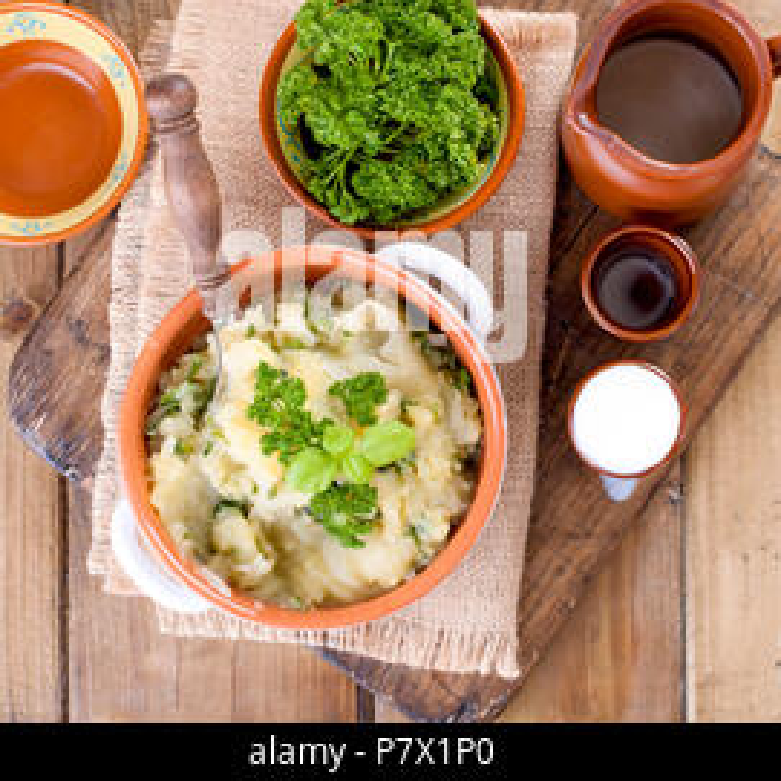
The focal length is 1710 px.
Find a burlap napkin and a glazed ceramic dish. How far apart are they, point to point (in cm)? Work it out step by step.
Burlap napkin: pixel (257, 206), depth ~ 92.0 cm
Glazed ceramic dish: pixel (191, 329), depth ~ 85.5 cm
Gap in the image plane ~ 7.2 cm
Depth gap = 92.0 - 85.5 = 6.5 cm
Distance = sqrt(gap in the image plane**2 + depth gap**2) = sqrt(7.2**2 + 6.5**2) = 9.7 cm
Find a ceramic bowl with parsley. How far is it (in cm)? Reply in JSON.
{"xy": [315, 442], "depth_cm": 79.6}
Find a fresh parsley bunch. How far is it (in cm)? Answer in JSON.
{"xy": [393, 96], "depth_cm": 81.8}
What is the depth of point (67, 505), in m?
1.008
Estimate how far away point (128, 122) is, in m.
0.950
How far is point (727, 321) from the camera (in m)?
0.919
